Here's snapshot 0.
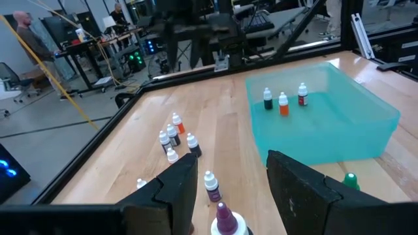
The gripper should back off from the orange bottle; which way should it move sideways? Left
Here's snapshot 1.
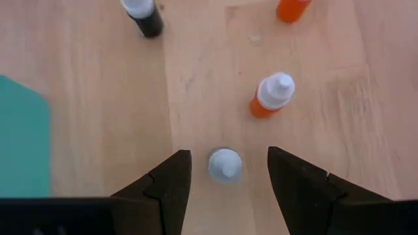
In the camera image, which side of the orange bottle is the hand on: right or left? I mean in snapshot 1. Left
